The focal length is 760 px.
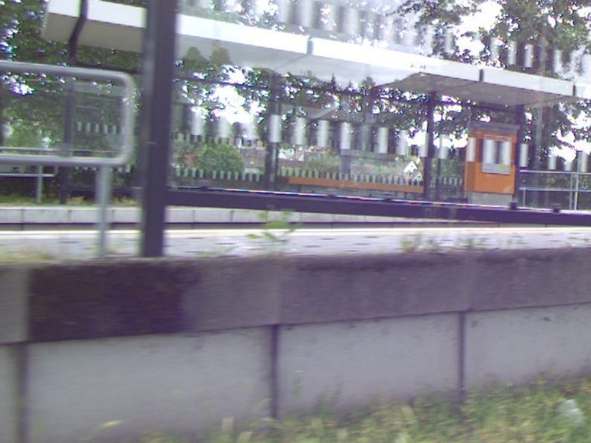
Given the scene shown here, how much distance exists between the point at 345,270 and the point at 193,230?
188cm

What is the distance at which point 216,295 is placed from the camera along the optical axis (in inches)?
161

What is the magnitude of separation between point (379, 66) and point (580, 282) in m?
10.7

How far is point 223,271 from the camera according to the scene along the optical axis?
161 inches

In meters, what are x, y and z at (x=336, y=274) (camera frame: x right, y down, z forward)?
(0.23, 0.29, 4.31)

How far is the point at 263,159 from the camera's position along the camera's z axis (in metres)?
15.6

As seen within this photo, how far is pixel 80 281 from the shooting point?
12.7 feet

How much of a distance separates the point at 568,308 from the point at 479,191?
40.6 ft

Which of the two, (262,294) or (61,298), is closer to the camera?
(61,298)

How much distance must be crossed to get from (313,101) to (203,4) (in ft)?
116

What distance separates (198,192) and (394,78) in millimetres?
12629

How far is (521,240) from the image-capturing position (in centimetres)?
541

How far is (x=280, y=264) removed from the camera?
4179 millimetres

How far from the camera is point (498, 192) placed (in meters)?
17.3

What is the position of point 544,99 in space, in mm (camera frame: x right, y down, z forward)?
(4663, -2220, 13789)

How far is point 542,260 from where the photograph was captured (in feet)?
15.6

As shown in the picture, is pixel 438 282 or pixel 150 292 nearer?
pixel 150 292

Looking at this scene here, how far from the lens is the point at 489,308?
475 cm

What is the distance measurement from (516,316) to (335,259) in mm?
1394

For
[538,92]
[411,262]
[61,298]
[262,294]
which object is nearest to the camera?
[61,298]

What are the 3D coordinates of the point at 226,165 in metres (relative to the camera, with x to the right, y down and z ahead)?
(-1.28, -1.06, 15.52)

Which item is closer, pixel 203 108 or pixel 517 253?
pixel 203 108

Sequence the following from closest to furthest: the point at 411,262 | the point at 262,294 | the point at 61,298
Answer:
1. the point at 61,298
2. the point at 262,294
3. the point at 411,262
